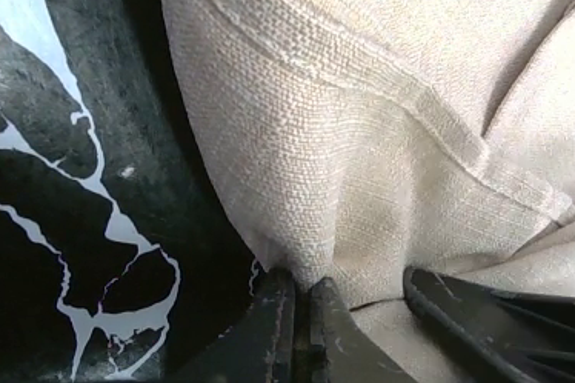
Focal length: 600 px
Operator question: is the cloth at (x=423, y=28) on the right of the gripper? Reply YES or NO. YES
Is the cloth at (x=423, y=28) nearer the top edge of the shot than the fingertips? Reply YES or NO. YES
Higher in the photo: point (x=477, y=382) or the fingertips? the fingertips
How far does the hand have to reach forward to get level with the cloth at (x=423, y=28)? approx. 5.7 centimetres
